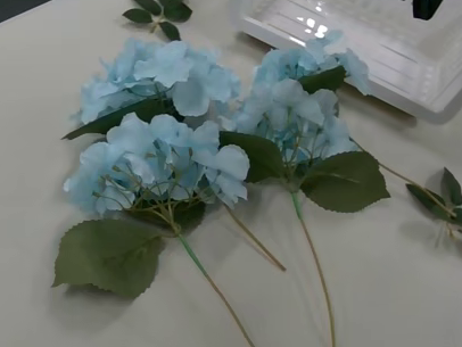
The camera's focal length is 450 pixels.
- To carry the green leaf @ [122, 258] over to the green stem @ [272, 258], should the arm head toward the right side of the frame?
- Yes
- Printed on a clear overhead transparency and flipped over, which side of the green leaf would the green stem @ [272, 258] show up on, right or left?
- Left
